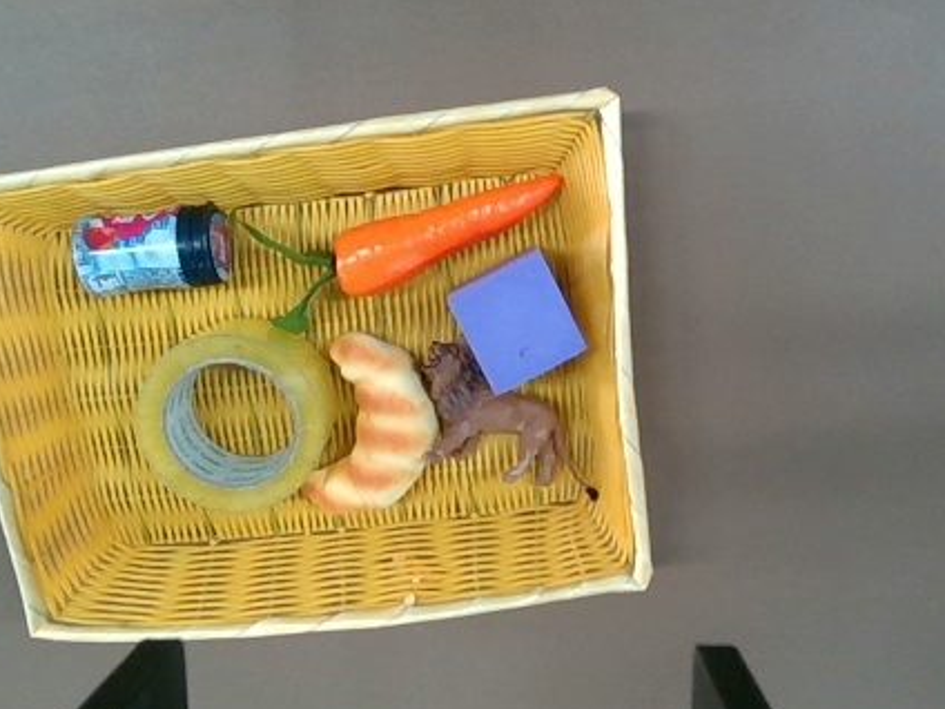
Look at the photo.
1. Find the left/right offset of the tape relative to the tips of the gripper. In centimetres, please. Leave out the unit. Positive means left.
+17.0
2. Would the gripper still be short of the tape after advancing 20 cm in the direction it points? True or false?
true
